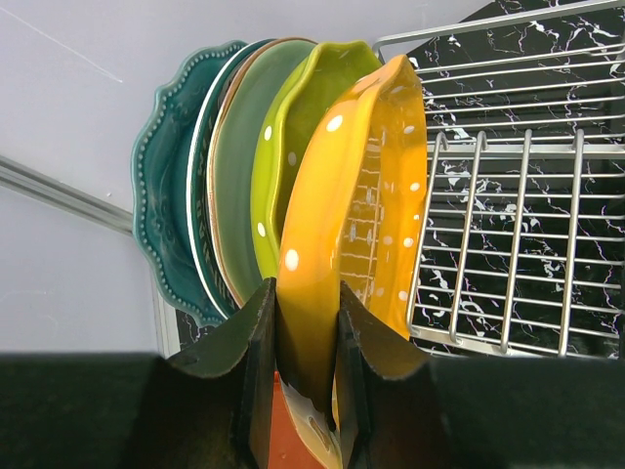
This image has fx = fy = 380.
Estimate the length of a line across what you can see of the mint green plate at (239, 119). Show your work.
True size ≈ 13.1 cm
Edge pixels: (221, 273), (274, 41)
Size in the image = √((274 − 221)² + (273 − 41)²) = 238 px
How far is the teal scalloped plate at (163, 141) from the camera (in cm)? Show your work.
True size ≈ 14.9 cm
Edge pixels: (174, 307), (192, 54)
Size in the image = √((192 − 174)² + (307 − 54)²) = 254 px
Distance = focal length × true size ÷ size in the image = 380 × 14.9 ÷ 254 = 22.3 cm
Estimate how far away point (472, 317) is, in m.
0.444
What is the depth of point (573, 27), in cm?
50.4
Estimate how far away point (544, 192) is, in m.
0.452
